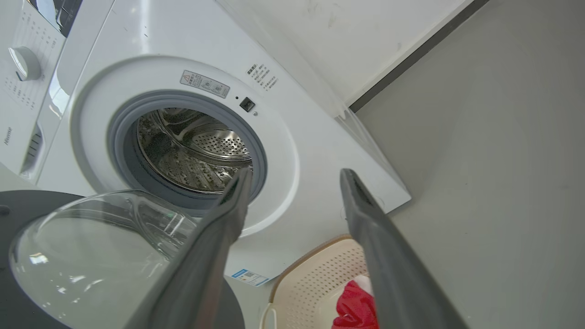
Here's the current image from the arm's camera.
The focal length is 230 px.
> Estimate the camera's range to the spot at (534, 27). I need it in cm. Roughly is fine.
approximately 60 cm
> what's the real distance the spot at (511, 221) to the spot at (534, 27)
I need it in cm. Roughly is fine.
approximately 60 cm
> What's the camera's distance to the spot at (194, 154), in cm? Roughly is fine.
approximately 92 cm
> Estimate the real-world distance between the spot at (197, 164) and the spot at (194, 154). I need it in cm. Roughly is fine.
approximately 5 cm
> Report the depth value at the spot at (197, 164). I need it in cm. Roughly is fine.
approximately 90 cm
